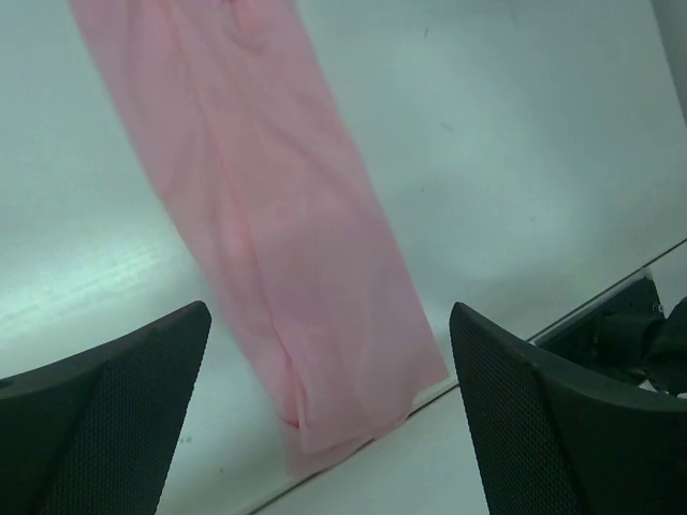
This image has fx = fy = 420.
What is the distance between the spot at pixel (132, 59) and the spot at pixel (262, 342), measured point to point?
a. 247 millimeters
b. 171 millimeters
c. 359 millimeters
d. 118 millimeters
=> a
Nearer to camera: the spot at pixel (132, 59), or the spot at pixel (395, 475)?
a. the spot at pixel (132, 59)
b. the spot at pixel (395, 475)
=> a
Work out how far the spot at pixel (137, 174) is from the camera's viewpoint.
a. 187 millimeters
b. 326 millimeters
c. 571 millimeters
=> b
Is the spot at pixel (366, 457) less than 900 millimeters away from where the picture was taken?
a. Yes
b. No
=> a
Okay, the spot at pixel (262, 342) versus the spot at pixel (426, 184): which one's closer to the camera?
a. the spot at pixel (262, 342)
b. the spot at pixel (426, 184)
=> a
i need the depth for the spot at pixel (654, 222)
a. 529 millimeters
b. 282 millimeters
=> a
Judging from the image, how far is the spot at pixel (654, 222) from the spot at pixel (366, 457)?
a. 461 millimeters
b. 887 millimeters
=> a
